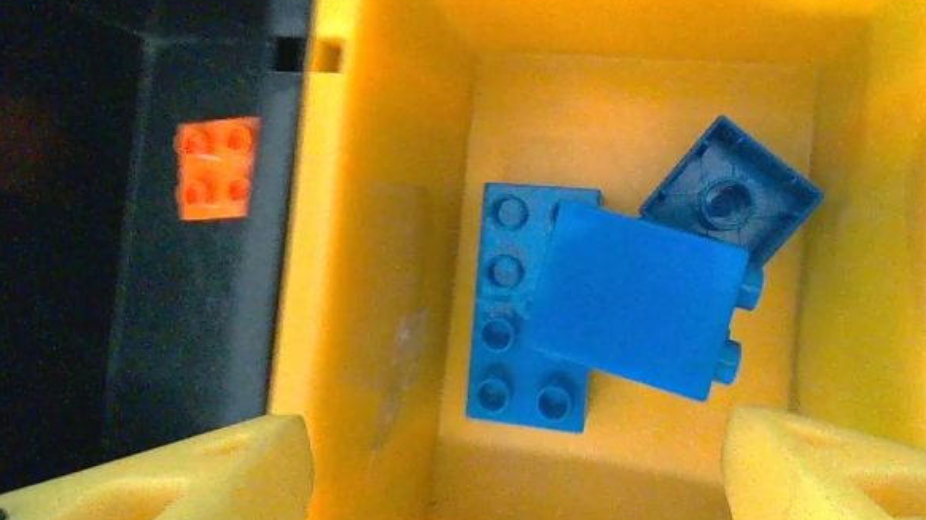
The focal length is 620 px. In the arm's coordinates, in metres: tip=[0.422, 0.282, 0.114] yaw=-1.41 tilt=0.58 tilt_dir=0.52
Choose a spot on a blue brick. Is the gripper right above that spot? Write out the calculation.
Blue brick: at (645, 301)
Spot straight below the gripper: (575, 368)
Gap right in the picture ≈ 0.019 m
Gap up in the picture ≈ 0.018 m
Picture right, in the arm's axes = (cos(yaw), sin(yaw)) = (cos(-1.41), sin(-1.41)) = (0.160, -0.987)
Picture up, in the arm's axes = (-sin(yaw), cos(yaw)) = (0.987, 0.160)
Move = gap right · picture right + gap up · picture up = 0.019 · (0.160, -0.987) + 0.018 · (0.987, 0.160) = (0.021, -0.016) m
Goal = tip + move = (0.422, 0.282) + (0.021, -0.016) = (0.443, 0.266) m
Distance to move = √(0.021² + (-0.016)²) = 0.026 m
Lined up (within 0.02 m)? 0.026 ≥ 0.02, so no
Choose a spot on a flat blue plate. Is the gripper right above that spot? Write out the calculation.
Flat blue plate: at (505, 331)
Spot straight below the gripper: (575, 368)
Gap right in the picture ≈ -0.018 m
Gap up in the picture ≈ 0.009 m
Picture right, in the arm's axes = (cos(yaw), sin(yaw)) = (cos(-1.41), sin(-1.41)) = (0.160, -0.987)
Picture up, in the arm's axes = (-sin(yaw), cos(yaw)) = (0.987, 0.160)
Move = gap right · picture right + gap up · picture up = -0.018 · (0.160, -0.987) + 0.009 · (0.987, 0.160) = (0.006, 0.019) m
Goal = tip + move = (0.422, 0.282) + (0.006, 0.019) = (0.428, 0.301) m
Distance to move = √(0.006² + 0.019²) = 0.01992 m
Lined up (within 0.02 m)? 0.01992 < 0.02, so yes
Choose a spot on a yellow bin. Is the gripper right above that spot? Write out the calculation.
Yellow bin: at (382, 140)
Spot straight below the gripper: (575, 368)
Gap right in the picture ≈ -0.034 m
Gap up in the picture ≈ 0.053 m
Picture right, in the arm's axes = (cos(yaw), sin(yaw)) = (cos(-1.41), sin(-1.41)) = (0.160, -0.987)
Picture up, in the arm's axes = (-sin(yaw), cos(yaw)) = (0.987, 0.160)
Move = gap right · picture right + gap up · picture up = -0.034 · (0.160, -0.987) + 0.053 · (0.987, 0.160) = (0.047, 0.042) m
Goal = tip + move = (0.422, 0.282) + (0.047, 0.042) = (0.469, 0.324) m
Distance to move = √(0.047² + 0.042²) = 0.063 m
Lined up (within 0.02 m)? 0.063 ≥ 0.02, so no
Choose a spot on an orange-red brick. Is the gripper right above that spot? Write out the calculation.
Orange-red brick: at (217, 166)
Spot straight below the gripper: (575, 368)
Gap right in the picture ≈ -0.115 m
Gap up in the picture ≈ 0.060 m
Picture right, in the arm's axes = (cos(yaw), sin(yaw)) = (cos(-1.41), sin(-1.41)) = (0.160, -0.987)
Picture up, in the arm's axes = (-sin(yaw), cos(yaw)) = (0.987, 0.160)
Move = gap right · picture right + gap up · picture up = -0.115 · (0.160, -0.987) + 0.060 · (0.987, 0.160) = (0.041, 0.123) m
Goal = tip + move = (0.422, 0.282) + (0.041, 0.123) = (0.463, 0.405) m
Distance to move = √(0.041² + 0.123²) = 0.130 m
Lined up (within 0.02 m)? 0.130 ≥ 0.02, so no
